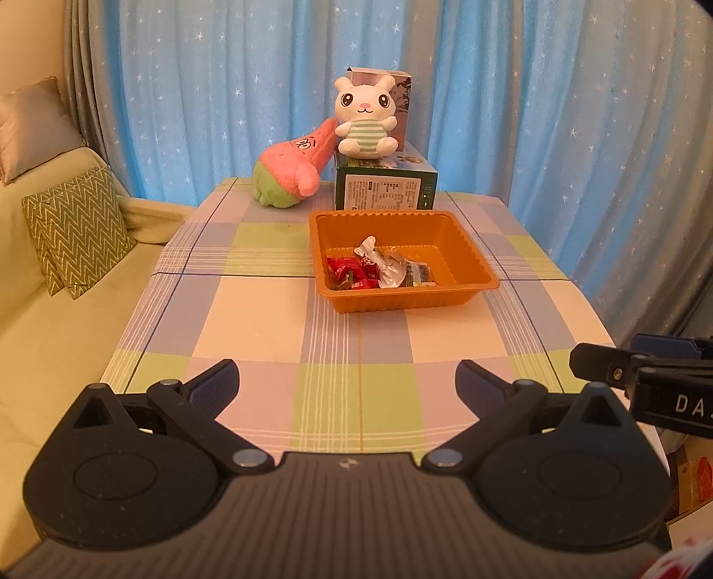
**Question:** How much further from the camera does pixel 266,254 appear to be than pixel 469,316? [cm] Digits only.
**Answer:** 8.8

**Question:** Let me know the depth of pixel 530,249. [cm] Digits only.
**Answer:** 67.7

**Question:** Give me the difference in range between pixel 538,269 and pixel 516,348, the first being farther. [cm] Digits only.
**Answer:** 16.1

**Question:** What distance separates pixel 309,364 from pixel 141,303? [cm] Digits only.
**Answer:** 29.8

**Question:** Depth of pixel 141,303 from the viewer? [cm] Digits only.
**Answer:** 46.5

